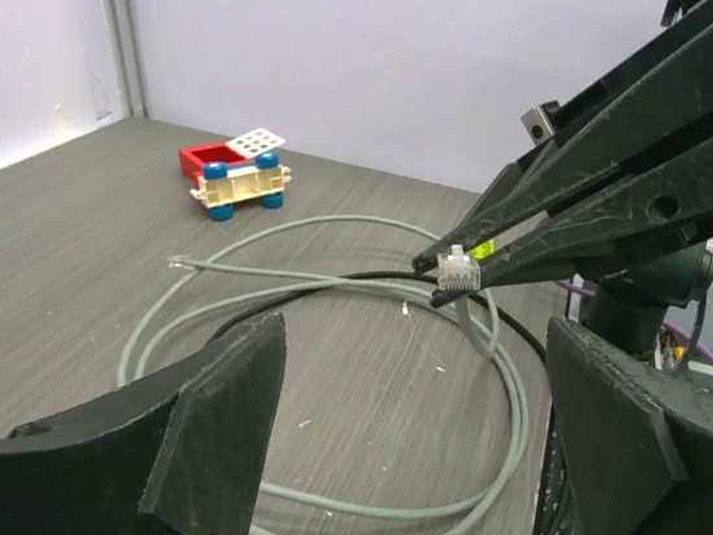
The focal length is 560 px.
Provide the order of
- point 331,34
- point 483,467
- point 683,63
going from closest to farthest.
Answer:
point 683,63 → point 483,467 → point 331,34

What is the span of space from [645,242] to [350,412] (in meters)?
0.29

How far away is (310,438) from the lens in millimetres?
412

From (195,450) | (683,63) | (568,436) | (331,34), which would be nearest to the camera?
(195,450)

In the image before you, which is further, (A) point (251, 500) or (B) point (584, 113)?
(B) point (584, 113)

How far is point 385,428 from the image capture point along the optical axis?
419mm

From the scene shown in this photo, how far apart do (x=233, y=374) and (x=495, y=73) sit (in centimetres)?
67.3

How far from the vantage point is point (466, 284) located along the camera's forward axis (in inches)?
6.59

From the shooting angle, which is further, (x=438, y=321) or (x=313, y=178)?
(x=313, y=178)

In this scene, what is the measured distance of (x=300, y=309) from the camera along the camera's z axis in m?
0.54

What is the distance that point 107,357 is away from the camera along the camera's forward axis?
0.48 metres

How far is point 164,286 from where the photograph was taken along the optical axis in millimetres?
557

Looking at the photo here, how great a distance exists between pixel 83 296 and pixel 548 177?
1.580 ft

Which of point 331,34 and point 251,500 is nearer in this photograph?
point 251,500

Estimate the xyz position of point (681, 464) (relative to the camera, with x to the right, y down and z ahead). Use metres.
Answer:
(0.043, 0.026, 0.070)

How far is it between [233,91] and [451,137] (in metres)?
0.34

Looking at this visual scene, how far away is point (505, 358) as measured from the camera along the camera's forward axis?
1.556ft

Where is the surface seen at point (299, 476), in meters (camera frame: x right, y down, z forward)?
(-0.038, 0.141, 0.386)

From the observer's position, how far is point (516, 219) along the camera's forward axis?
17.6cm

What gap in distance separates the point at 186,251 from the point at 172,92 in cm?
41.4

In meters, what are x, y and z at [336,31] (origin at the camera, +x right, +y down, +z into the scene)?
(-0.025, -0.318, 0.755)

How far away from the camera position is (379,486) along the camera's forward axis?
14.94 inches

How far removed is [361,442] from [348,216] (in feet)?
1.04
